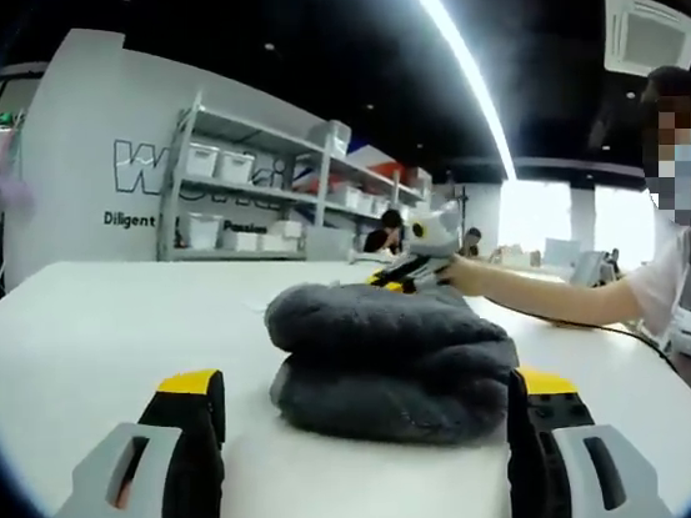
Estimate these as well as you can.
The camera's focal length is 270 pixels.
Between the spot at pixel (x=480, y=342) and the spot at pixel (x=361, y=150), which is nearer the lens?
A. the spot at pixel (x=361, y=150)
B. the spot at pixel (x=480, y=342)
B. the spot at pixel (x=480, y=342)
When you look at this picture and think about how far things are from the camera, which would you say is nearer, the spot at pixel (x=296, y=152) or the spot at pixel (x=476, y=68)?
A. the spot at pixel (x=296, y=152)
B. the spot at pixel (x=476, y=68)
B. the spot at pixel (x=476, y=68)
Find the depth of the spot at pixel (x=529, y=117).
A. 2.80 m
B. 4.04 m
C. 1.94 m
A. 2.80 m
Going by depth from the camera, is the spot at pixel (x=208, y=205) the nearer one relative to the spot at pixel (x=416, y=186)?
A. Yes
B. No
A. Yes
How far is the spot at pixel (x=480, y=342) located from the spot at pixel (x=208, y=205)?
A. 4.80 m
B. 2.78 m
B. 2.78 m
